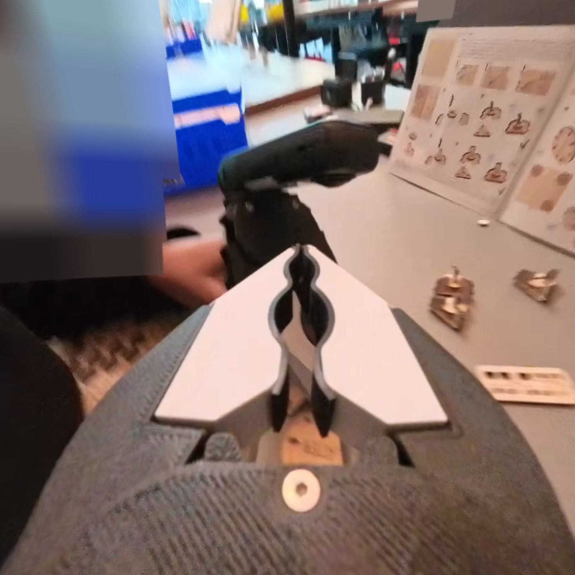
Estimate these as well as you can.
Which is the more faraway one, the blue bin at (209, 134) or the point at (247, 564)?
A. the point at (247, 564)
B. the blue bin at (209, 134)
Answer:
B
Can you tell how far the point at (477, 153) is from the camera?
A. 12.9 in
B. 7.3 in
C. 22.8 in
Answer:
A
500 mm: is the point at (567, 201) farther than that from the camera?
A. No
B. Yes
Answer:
A
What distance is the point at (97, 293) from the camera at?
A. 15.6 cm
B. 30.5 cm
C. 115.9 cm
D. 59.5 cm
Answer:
B
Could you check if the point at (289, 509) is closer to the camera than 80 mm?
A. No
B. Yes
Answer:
B
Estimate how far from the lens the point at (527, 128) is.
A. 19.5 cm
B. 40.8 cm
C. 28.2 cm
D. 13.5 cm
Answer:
C
